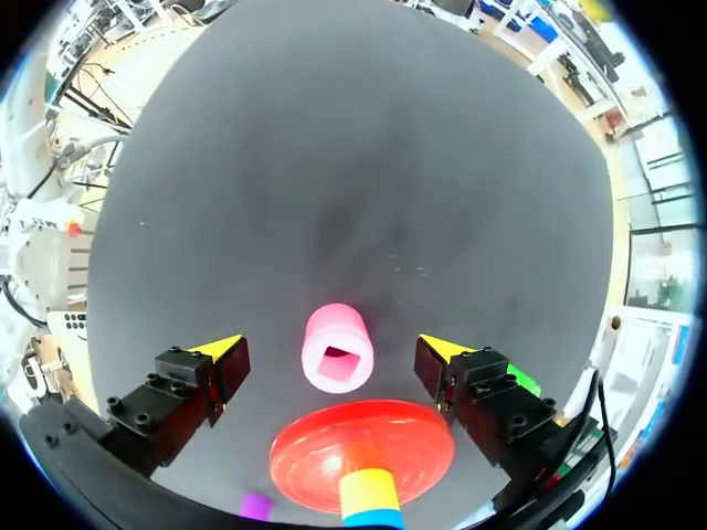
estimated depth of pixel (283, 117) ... 6 inches
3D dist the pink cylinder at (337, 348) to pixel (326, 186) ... 4 inches
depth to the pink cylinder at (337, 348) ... 4 inches
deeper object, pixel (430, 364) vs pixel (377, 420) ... pixel (377, 420)
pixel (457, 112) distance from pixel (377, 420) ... 10 inches
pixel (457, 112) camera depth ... 6 inches
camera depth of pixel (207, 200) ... 6 inches
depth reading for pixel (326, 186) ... 6 inches
